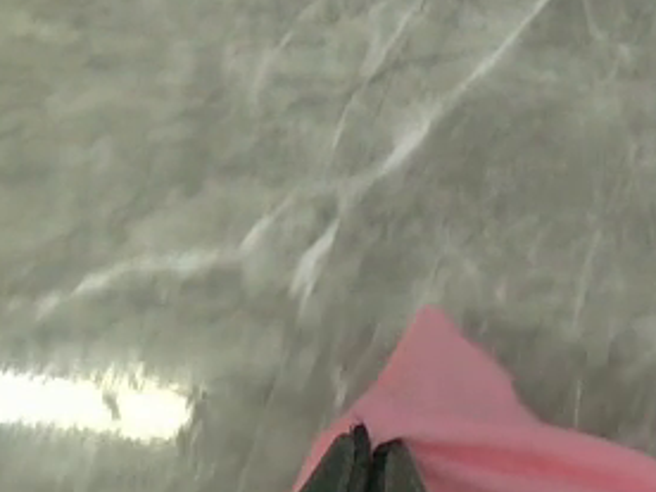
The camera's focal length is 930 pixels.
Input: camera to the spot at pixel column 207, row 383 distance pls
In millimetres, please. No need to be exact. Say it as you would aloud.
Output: Two hundred thirty-five millimetres.
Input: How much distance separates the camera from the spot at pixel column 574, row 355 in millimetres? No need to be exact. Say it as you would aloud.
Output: Two hundred forty-four millimetres.
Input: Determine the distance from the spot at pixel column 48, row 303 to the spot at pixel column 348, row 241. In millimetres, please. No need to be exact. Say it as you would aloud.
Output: Seventy-six millimetres.
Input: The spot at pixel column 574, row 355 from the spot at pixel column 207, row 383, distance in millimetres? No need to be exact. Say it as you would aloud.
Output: Ninety-six millimetres.
